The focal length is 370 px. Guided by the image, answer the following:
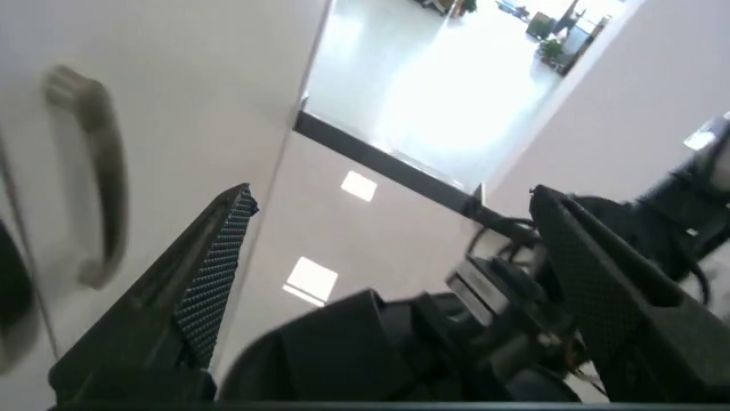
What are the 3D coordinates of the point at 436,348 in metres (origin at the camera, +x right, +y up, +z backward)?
(0.054, -0.103, -0.276)

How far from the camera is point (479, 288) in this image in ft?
0.746

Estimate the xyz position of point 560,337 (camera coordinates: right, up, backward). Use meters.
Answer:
(0.125, -0.081, -0.235)

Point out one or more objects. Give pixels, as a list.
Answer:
- handle (103,171)

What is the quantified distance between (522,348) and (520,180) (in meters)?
1.092

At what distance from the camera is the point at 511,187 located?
1262mm

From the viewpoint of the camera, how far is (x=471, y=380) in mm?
254

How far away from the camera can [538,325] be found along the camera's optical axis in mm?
225

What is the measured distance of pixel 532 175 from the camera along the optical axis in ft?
3.982

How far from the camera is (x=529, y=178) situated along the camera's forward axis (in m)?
1.222

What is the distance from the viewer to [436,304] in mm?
298

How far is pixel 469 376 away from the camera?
25.5 centimetres
